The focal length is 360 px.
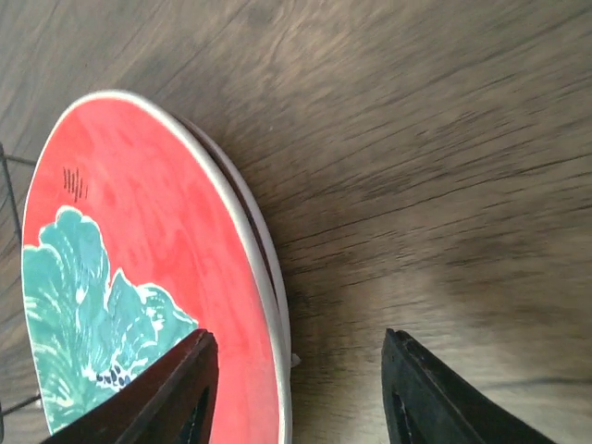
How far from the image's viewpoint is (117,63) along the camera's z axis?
21.3 centimetres

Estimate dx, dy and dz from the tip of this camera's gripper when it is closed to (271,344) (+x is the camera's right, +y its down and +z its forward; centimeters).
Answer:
(-0.8, 0.3, 1.5)

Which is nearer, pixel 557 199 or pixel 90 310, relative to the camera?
pixel 557 199

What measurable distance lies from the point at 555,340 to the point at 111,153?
0.603 ft

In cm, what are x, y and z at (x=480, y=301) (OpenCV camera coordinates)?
(5.3, 2.3, 10.3)

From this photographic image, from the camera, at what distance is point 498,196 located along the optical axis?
9.8 cm

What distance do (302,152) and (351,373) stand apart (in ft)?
0.27

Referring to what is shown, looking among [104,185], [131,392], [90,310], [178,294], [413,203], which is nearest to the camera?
[131,392]

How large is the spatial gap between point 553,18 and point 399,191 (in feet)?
0.19

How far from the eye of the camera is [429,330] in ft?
0.37

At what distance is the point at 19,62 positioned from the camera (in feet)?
1.01

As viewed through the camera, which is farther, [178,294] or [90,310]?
[90,310]

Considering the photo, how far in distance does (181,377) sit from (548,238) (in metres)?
0.09

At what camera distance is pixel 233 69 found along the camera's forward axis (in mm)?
156

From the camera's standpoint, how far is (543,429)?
9.6 centimetres

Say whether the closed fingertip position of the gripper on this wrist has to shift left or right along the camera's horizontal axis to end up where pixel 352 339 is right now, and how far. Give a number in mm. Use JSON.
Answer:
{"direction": "right", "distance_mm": 19}

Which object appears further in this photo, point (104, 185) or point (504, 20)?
point (104, 185)

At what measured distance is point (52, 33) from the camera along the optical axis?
26.5 centimetres

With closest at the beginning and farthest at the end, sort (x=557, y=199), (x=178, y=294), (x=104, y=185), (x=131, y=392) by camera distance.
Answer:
(x=131, y=392) → (x=557, y=199) → (x=178, y=294) → (x=104, y=185)

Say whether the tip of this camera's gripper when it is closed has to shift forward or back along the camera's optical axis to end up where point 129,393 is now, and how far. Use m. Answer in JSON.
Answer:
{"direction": "back", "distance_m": 0.033}

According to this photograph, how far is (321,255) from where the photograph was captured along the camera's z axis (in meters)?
0.14

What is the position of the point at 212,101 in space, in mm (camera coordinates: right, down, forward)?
(-38, -55, 165)

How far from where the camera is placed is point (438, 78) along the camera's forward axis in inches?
4.16

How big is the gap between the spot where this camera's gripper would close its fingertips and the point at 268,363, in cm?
2.4

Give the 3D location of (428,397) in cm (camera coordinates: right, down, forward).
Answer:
(2.5, 3.3, 6.7)

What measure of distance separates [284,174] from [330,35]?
52mm

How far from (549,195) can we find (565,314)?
0.100ft
